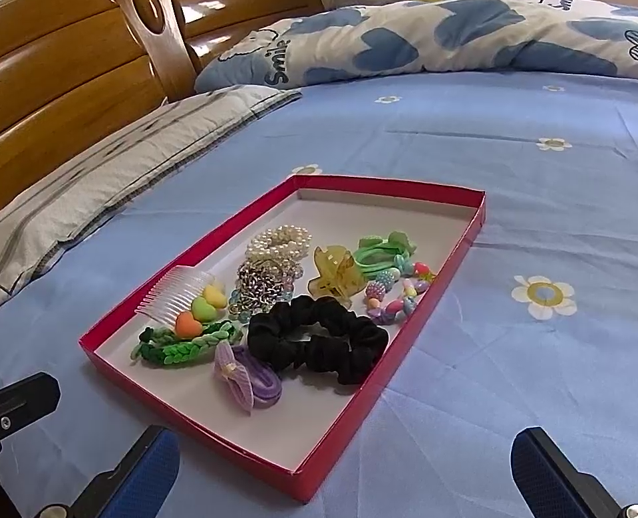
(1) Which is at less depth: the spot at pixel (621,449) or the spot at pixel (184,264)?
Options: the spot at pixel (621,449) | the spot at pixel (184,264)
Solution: the spot at pixel (621,449)
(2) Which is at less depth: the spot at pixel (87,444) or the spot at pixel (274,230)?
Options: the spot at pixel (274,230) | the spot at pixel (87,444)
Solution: the spot at pixel (87,444)
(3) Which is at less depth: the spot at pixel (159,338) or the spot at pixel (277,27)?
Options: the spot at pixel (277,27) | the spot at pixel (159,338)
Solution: the spot at pixel (159,338)
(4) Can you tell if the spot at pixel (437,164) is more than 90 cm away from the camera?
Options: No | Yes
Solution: No
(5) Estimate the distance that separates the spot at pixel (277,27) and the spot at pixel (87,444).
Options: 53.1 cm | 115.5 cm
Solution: 115.5 cm
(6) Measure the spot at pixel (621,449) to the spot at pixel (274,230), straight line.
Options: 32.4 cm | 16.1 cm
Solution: 32.4 cm
